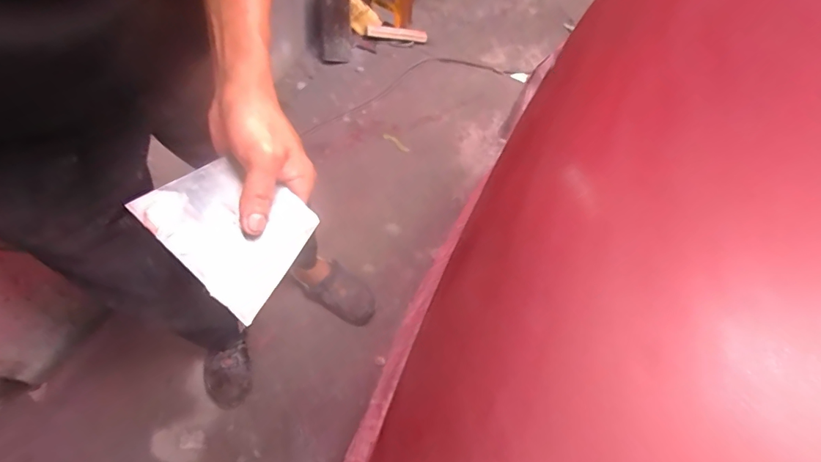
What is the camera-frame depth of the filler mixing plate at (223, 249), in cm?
36.0
